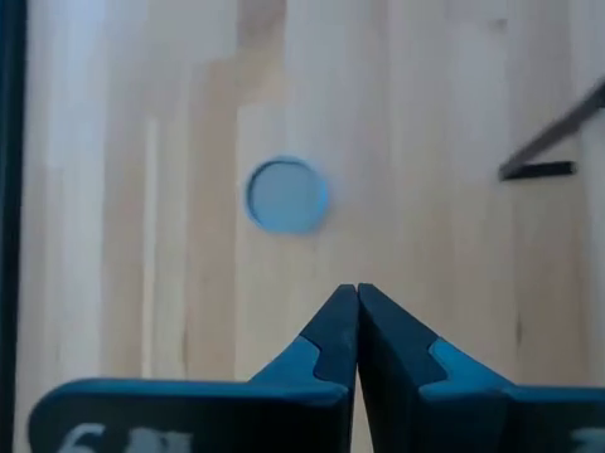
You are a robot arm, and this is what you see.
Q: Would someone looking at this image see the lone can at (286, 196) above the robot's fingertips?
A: Yes.
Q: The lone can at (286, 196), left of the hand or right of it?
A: left
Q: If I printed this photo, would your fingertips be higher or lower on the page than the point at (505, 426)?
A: The fingertips are higher in the photo.
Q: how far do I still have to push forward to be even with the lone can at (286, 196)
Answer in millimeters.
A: 235 mm along the approach axis.
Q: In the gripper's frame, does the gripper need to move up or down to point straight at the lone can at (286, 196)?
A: Go down.
